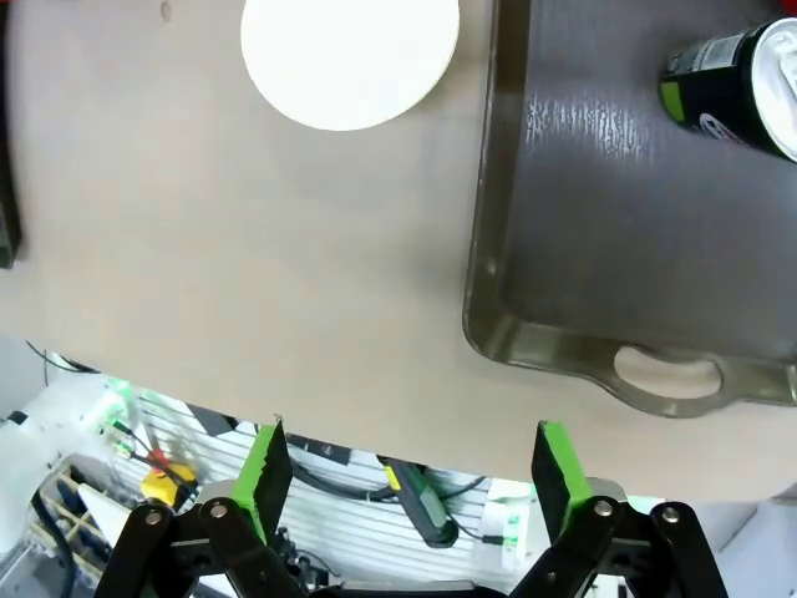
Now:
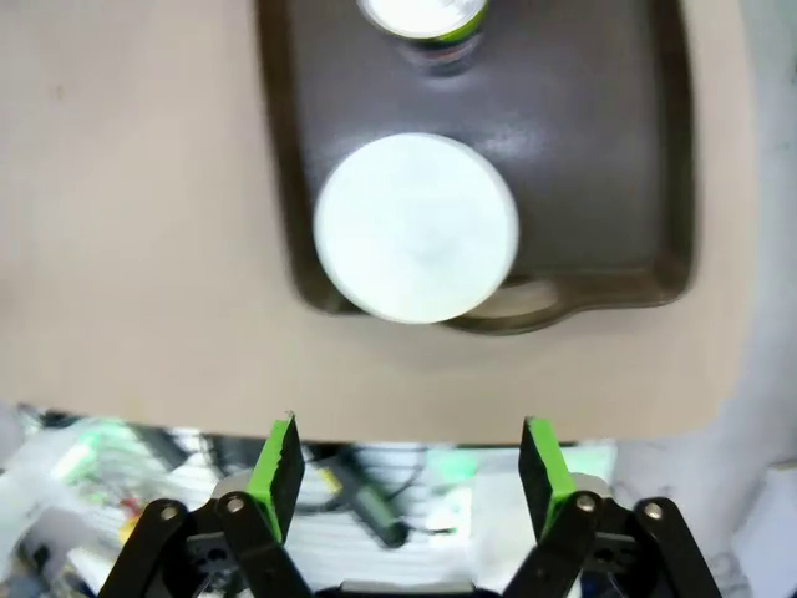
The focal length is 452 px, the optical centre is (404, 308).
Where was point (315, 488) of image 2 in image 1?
[370, 476]
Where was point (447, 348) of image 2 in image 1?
[594, 407]
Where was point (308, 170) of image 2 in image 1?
[504, 193]
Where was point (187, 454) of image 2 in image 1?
[234, 420]
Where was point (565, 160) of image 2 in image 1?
[767, 253]
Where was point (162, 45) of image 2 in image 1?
out of view
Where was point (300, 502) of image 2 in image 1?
[350, 487]
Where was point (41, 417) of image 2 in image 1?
[70, 363]
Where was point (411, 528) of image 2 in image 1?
[461, 529]
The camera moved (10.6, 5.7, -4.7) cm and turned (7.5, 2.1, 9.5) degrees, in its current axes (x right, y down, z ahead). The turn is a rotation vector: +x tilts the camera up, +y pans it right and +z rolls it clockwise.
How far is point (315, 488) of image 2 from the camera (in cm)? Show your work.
Match in image 1: (370, 476)
Lens distortion: too large to triangulate
Depth by eye: about 61.9 cm
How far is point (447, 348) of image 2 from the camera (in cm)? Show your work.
Match in image 1: (594, 407)
Lens distortion: too large to triangulate
Depth by eye: about 34.3 cm
